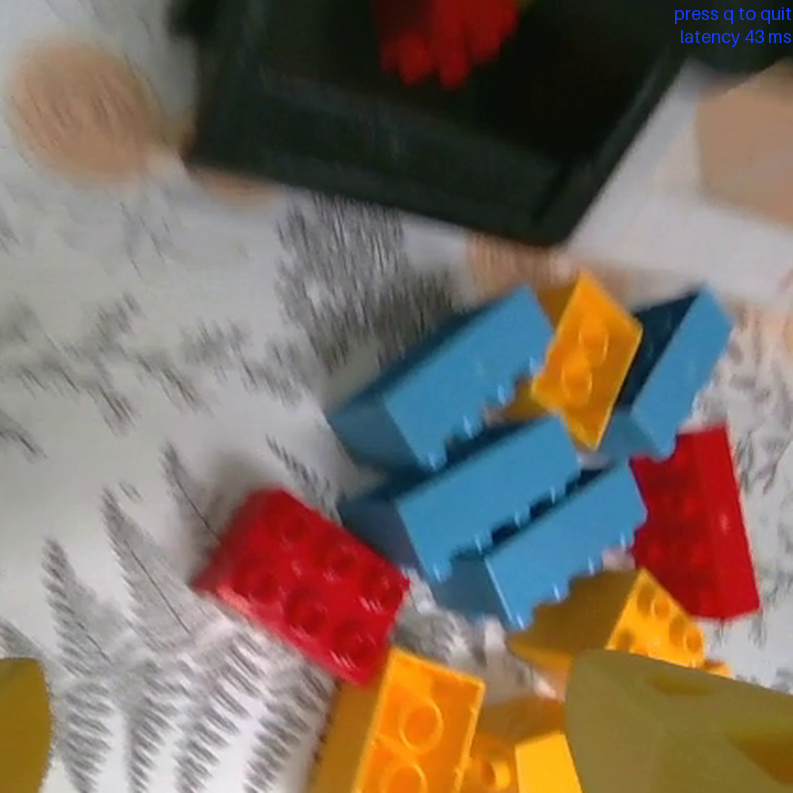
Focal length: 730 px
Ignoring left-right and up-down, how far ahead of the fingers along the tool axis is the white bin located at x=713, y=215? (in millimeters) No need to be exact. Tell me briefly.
Estimated 178 mm.
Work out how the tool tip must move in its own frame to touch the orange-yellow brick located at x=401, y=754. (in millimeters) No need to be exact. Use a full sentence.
I'd say 25 mm to the right, 88 mm down and 63 mm forward.
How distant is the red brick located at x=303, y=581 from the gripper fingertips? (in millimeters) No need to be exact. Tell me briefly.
About 89 mm.
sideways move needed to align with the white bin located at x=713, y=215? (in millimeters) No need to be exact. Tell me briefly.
Estimate: 136 mm to the right.
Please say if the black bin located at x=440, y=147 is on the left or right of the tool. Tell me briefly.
The black bin located at x=440, y=147? right.
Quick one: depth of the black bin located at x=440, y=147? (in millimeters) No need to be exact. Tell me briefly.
Roughly 192 mm.
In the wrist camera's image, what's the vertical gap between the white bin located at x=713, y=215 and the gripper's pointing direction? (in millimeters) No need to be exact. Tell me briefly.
Just 28 mm up.
